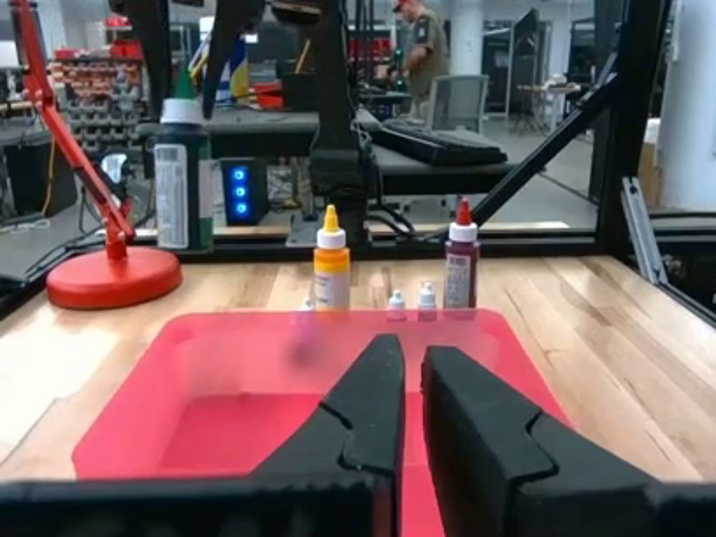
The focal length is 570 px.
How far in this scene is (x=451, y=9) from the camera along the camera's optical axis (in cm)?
443.9

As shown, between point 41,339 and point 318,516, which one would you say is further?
point 41,339

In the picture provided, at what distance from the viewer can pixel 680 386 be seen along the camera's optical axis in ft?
1.570

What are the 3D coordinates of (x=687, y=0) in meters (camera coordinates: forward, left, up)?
(3.361, -1.991, 1.621)

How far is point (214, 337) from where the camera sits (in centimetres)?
44.8

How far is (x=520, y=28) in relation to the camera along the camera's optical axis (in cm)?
442.9

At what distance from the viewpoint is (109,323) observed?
634 millimetres

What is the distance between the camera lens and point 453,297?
1.930 feet

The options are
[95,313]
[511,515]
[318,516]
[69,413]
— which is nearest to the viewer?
[318,516]

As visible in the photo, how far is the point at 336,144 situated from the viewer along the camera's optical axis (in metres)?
0.700

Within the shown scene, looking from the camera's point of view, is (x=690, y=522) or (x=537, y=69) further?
(x=537, y=69)

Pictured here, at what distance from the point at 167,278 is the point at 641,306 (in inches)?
22.25

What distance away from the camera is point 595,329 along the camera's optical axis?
578mm

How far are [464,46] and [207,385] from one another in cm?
455.9

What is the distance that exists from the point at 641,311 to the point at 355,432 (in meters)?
0.631

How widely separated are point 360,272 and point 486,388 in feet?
2.294

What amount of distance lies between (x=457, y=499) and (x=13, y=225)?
14.041 ft

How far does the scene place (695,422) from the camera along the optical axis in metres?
0.431

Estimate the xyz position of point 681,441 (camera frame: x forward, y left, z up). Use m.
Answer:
(0.411, -0.237, -0.127)

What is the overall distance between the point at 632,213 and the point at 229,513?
823 mm

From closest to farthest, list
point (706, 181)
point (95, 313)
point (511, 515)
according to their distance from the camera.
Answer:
point (511, 515)
point (95, 313)
point (706, 181)

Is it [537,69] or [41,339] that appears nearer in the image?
[41,339]

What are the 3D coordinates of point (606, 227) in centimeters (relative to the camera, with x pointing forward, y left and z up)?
(81.1, -35.8, 6.0)
